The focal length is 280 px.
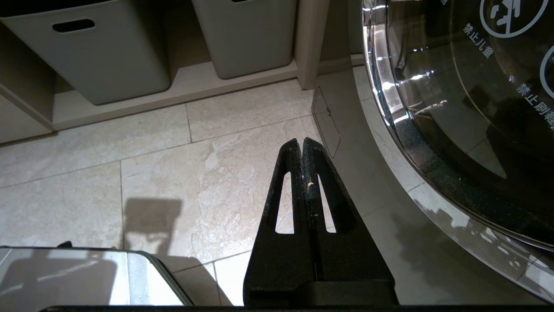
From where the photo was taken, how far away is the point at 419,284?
0.46m

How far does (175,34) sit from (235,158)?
0.47 m

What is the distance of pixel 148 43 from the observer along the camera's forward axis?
2.177 ft

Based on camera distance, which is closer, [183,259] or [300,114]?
[183,259]

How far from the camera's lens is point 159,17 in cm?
85.3

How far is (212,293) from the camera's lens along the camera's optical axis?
615mm

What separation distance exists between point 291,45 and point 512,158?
63.6cm

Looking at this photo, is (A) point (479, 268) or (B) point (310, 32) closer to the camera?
(A) point (479, 268)

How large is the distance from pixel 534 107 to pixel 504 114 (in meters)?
0.03

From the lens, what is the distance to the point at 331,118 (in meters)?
0.65

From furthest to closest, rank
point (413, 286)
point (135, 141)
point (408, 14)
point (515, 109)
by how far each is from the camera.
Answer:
point (135, 141)
point (413, 286)
point (408, 14)
point (515, 109)

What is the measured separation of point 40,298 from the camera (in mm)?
397

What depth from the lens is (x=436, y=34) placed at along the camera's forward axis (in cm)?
28.5

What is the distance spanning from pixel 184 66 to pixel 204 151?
0.923 feet

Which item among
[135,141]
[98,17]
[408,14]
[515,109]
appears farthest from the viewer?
[135,141]

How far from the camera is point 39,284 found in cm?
40.2

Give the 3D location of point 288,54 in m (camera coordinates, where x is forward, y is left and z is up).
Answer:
(0.799, -0.028, 0.287)

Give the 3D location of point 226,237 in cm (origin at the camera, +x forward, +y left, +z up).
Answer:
(66.8, 12.5, -19.4)

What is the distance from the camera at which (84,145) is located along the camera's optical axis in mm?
768

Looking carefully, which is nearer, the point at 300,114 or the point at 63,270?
the point at 63,270

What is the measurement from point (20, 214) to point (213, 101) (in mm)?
561

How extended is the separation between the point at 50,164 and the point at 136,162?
0.755 feet

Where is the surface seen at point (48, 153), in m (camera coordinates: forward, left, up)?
(0.756, 0.627, 0.005)
